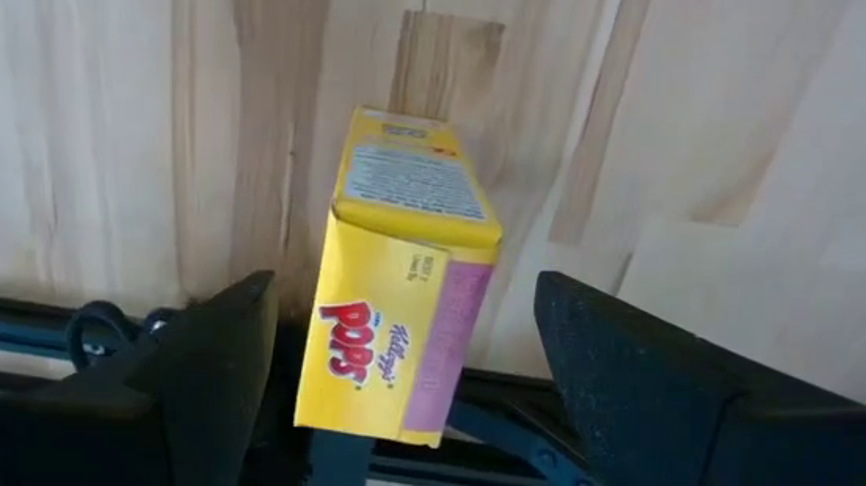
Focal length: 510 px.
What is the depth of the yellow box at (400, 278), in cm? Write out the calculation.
Actual span: about 4.0 cm
Opposite edges: (321, 264), (483, 294)
Span in pixels = sqrt((483 - 321)^2 + (294 - 264)^2) = 165 px
Depth = focal length * actual span / span in pixels = 510 * 4.0 / 165 = 12.4 cm
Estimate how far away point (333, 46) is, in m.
0.220
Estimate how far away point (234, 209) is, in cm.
25.2
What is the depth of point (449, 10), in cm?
21.2
